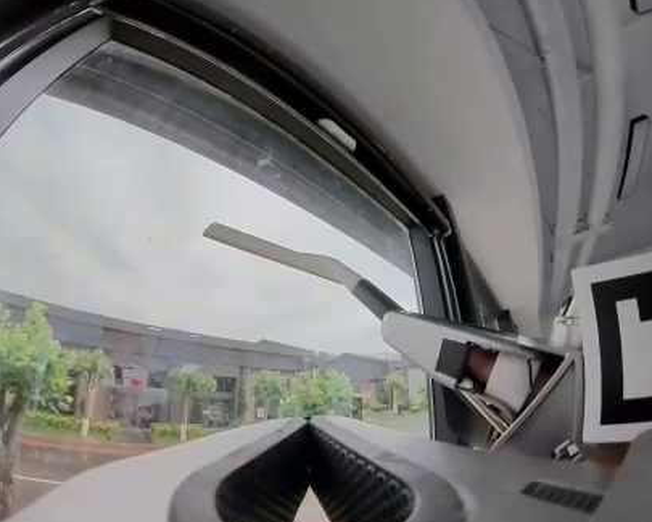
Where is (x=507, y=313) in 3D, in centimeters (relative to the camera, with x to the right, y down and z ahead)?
(157.5, 39.9, 181.5)

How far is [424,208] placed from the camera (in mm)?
552

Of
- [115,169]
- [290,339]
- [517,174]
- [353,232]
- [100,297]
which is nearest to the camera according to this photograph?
[100,297]

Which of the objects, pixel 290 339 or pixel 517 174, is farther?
pixel 517 174

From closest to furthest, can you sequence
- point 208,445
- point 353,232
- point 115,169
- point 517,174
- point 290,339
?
point 208,445
point 115,169
point 290,339
point 353,232
point 517,174

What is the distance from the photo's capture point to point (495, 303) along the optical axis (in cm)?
155.3

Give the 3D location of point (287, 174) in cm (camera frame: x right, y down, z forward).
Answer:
(-6.4, -14.7, 40.5)

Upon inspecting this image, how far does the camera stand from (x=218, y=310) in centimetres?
25.6

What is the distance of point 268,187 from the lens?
1.204 ft

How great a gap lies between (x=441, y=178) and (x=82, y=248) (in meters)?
0.758

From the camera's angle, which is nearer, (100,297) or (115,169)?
(100,297)

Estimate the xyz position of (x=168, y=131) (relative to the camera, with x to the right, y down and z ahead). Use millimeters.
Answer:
(-203, -180, 273)

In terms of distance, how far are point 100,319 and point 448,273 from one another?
2.155ft

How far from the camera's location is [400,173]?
47.1cm

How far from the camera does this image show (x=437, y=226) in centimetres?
61.6

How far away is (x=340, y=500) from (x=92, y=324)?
245mm

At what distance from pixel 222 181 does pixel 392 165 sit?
0.305 meters

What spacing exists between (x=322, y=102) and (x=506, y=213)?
758 mm

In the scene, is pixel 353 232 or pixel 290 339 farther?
pixel 353 232

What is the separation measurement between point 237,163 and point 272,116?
0.422ft

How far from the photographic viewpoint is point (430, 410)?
1.576 feet

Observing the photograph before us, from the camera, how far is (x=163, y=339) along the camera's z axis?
20.5 centimetres

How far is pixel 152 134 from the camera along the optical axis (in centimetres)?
25.6
